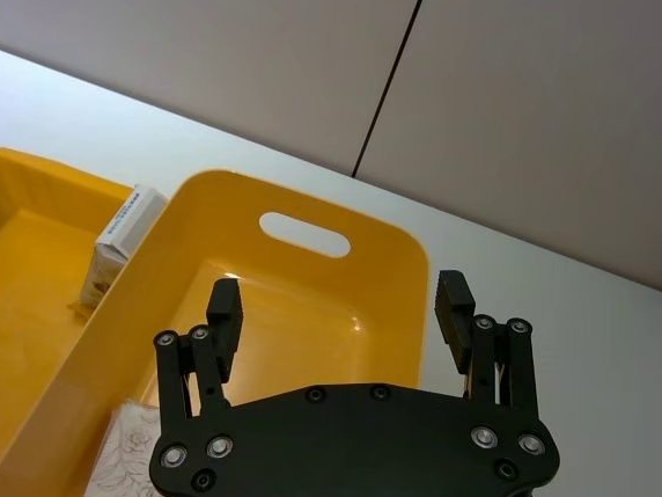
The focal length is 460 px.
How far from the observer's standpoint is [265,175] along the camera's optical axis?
55.7 cm

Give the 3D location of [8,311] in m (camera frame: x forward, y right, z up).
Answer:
(0.358, -0.260, -0.050)

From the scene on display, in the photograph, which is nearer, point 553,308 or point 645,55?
point 645,55

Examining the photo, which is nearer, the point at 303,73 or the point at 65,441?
the point at 65,441

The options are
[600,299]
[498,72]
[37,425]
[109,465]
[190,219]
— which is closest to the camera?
[37,425]

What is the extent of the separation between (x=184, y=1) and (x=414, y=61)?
0.829ft

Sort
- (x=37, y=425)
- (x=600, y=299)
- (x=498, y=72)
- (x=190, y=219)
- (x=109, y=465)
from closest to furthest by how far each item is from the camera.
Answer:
(x=37, y=425) < (x=109, y=465) < (x=190, y=219) < (x=498, y=72) < (x=600, y=299)

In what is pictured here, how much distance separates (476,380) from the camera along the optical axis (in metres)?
0.141

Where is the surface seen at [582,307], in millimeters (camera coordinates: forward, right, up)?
(526, 289, -68)

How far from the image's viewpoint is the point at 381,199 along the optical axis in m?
0.587

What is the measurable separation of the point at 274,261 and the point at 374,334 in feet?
0.361

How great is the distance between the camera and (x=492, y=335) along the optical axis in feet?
0.499

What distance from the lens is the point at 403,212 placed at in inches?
22.67

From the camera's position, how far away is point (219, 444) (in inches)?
4.40

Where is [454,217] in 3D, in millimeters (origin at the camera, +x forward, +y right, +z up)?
(577, 155, 40)

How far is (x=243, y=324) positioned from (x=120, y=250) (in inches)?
5.20

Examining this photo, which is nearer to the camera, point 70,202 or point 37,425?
point 37,425

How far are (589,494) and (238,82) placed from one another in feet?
1.788

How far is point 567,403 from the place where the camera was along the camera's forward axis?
17.51 inches

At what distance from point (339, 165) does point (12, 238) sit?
368 mm

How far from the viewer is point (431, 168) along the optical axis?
1.852 feet

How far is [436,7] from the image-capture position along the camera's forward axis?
0.416 meters

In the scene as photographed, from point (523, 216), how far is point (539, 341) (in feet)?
0.572
